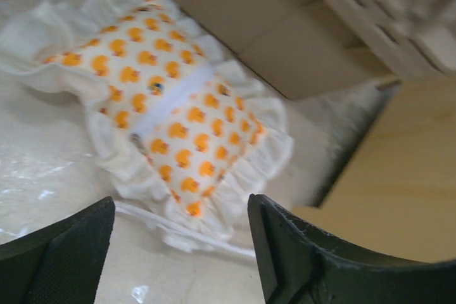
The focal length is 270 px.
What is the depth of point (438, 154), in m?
0.257
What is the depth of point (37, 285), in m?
0.071
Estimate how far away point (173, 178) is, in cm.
24.5
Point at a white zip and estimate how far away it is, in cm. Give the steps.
Position in the image: (177, 96)
Opposite edges: (133, 142), (208, 64)
Span in pixels = √((208 - 133)² + (142 - 64)²) = 108 px
Physical span ≈ 10.1 cm
Depth = focal length × physical span / span in pixels = 270 × 10.1 / 108 = 25.2 cm
